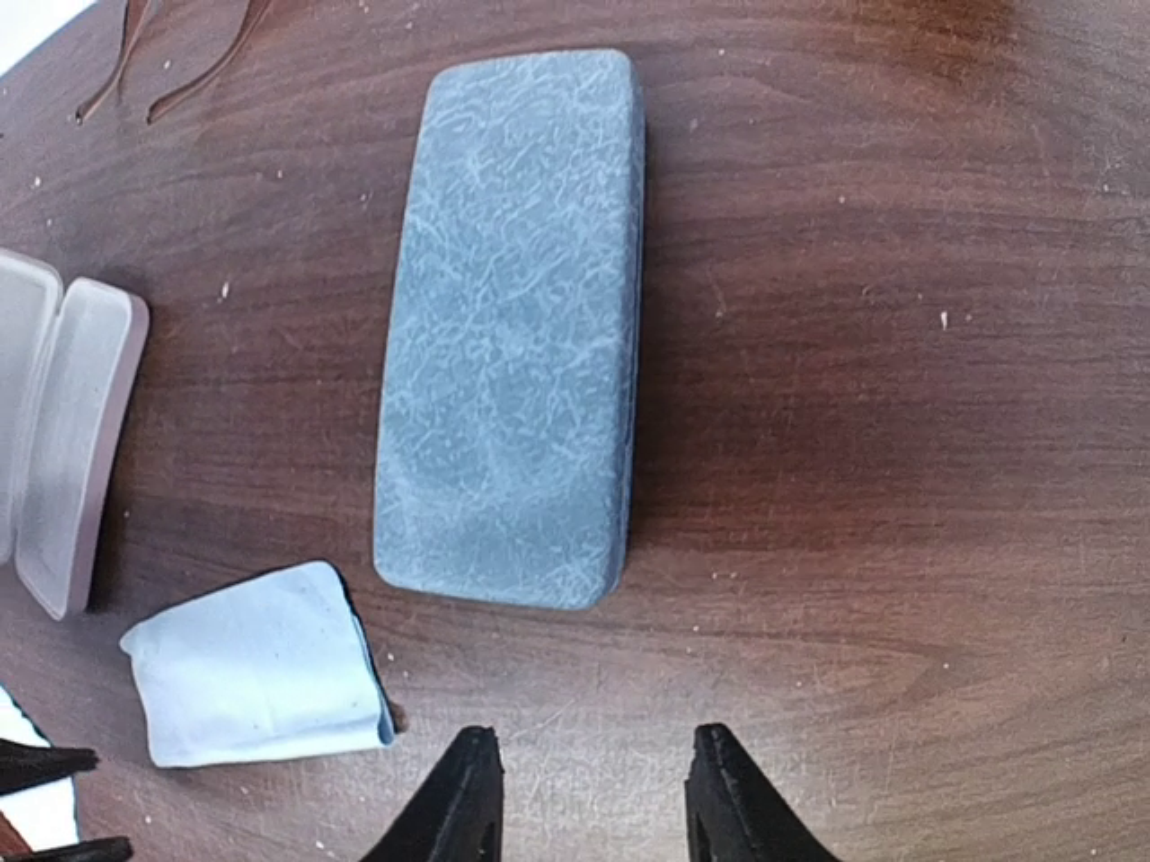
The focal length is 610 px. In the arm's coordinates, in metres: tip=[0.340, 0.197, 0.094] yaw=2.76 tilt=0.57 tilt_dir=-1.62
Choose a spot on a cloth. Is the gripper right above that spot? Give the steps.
Cloth: at (254, 672)
Spot straight below the gripper: (651, 643)
Error right in the picture ≈ -0.151 m
Error up in the picture ≈ -0.024 m
Picture right, in the arm's axes = (cos(yaw), sin(yaw)) = (cos(2.76), sin(2.76)) = (-0.928, 0.372)
Picture up, in the arm's axes = (-sin(yaw), cos(yaw)) = (-0.372, -0.928)
Move = error right × picture right + error up × picture up = -0.151 × (-0.928, 0.372) + (-0.024) × (-0.372, -0.928) = (0.149, -0.034) m
New position = tip + move = (0.340, 0.197) + (0.149, -0.034) = (0.489, 0.163) m
Length of the move = √(0.149² + (-0.034)²) = 0.153 m
Lined up (within 0.02 m)? 0.153 ≥ 0.02, so no
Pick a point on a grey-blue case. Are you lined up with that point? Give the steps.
Grey-blue case: at (513, 340)
Spot straight below the gripper: (651, 643)
Error right in the picture ≈ -0.029 m
Error up in the picture ≈ 0.084 m
Picture right, in the arm's axes = (cos(yaw), sin(yaw)) = (cos(2.76), sin(2.76)) = (-0.928, 0.372)
Picture up, in the arm's axes = (-sin(yaw), cos(yaw)) = (-0.372, -0.928)
Move = error right × picture right + error up × picture up = -0.029 × (-0.928, 0.372) + 0.084 × (-0.372, -0.928) = (-0.004, -0.089) m
New position = tip + move = (0.340, 0.197) + (-0.004, -0.089) = (0.336, 0.108) m
Length of the move = √((-0.004)² + (-0.089)²) = 0.089 m
Lined up (within 0.02 m)? 0.089 ≥ 0.02, so no
